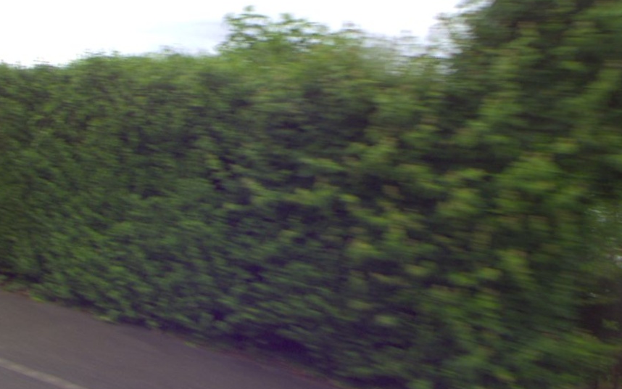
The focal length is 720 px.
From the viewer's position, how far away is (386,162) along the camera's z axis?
5.42 meters

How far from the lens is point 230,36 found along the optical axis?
7570 mm

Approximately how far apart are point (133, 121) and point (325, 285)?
7.55 ft

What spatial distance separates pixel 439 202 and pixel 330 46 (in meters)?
2.29

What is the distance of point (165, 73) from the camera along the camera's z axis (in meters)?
6.39

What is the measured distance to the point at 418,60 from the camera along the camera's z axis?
559cm

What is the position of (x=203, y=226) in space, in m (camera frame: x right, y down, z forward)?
(-0.93, 0.26, 6.04)

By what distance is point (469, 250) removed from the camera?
546 cm

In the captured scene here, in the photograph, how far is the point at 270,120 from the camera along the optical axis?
6013 millimetres

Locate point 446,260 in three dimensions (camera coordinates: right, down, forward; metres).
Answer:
(0.98, 0.47, 5.53)

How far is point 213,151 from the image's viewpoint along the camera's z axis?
6.13 metres

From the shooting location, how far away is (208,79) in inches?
248

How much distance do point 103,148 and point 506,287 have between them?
367 cm

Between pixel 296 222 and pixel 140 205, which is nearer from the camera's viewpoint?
pixel 296 222

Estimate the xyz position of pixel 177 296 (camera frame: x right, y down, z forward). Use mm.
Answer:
(-1184, 866, 6236)

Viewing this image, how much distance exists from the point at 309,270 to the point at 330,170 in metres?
0.78

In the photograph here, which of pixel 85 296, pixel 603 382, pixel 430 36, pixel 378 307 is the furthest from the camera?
pixel 85 296

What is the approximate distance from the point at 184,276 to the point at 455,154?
2.45m

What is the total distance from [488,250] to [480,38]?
154 cm

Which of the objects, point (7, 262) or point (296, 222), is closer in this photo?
point (296, 222)

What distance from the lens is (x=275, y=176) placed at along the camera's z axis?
5864 mm

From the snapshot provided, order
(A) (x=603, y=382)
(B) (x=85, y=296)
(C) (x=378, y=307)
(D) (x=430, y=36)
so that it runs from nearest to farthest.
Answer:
(D) (x=430, y=36) < (C) (x=378, y=307) < (A) (x=603, y=382) < (B) (x=85, y=296)

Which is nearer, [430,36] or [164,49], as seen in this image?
[430,36]
